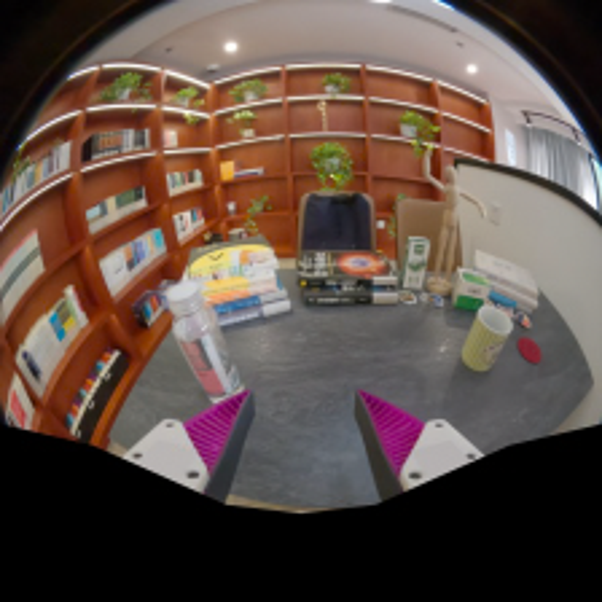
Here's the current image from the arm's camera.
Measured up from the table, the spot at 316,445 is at 0.0 centimeters.
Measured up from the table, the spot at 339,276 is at 4.7 centimeters.
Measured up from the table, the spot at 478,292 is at 5.7 centimeters.
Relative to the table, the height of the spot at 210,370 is 9.2 centimeters.
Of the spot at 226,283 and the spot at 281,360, the spot at 226,283 is higher.
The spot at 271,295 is 3.1 centimeters above the table.
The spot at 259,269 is 7.3 centimeters above the table.
